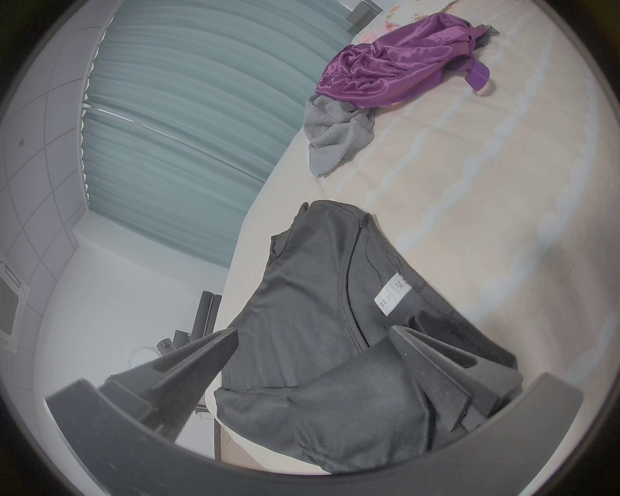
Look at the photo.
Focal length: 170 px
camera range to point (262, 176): 61.4 in
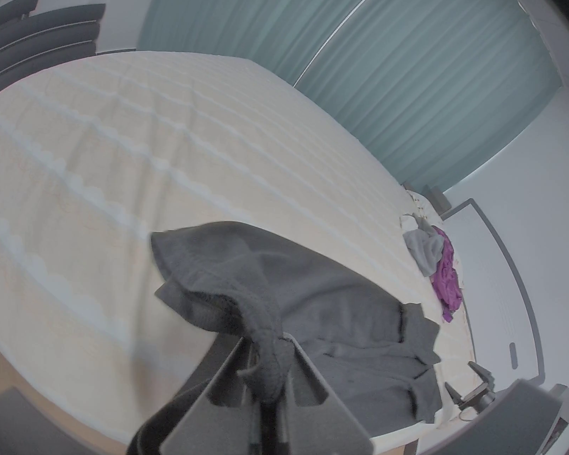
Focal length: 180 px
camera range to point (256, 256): 5.5 in
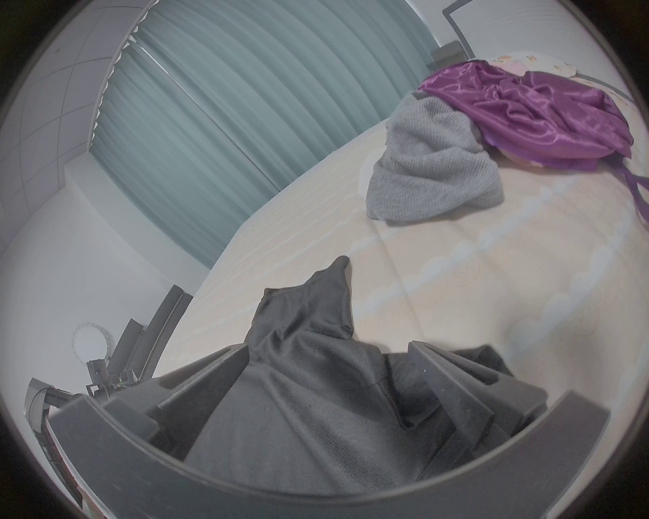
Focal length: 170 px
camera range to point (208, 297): 20.1 in
